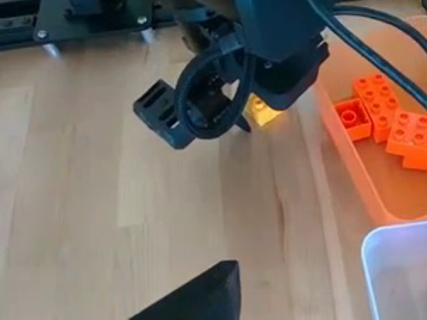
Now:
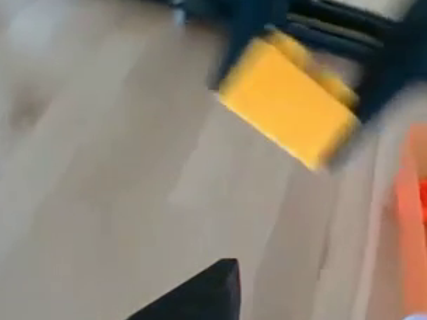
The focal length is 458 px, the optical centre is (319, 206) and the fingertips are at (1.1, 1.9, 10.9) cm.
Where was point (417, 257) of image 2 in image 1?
[363, 178]
